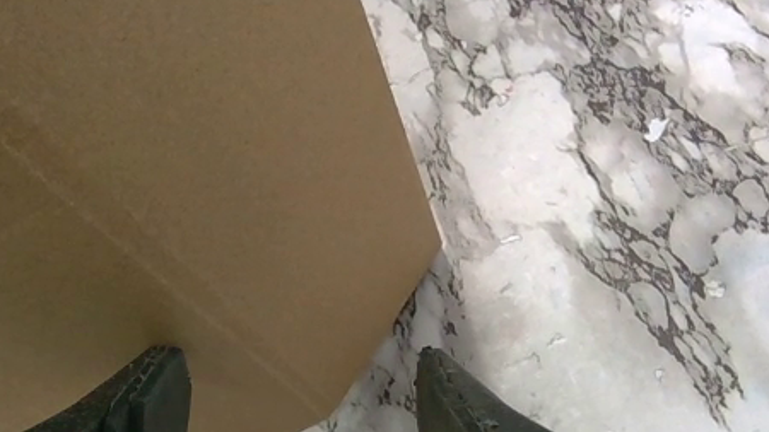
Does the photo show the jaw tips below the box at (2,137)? yes
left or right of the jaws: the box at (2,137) left
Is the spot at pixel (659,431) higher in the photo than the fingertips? no
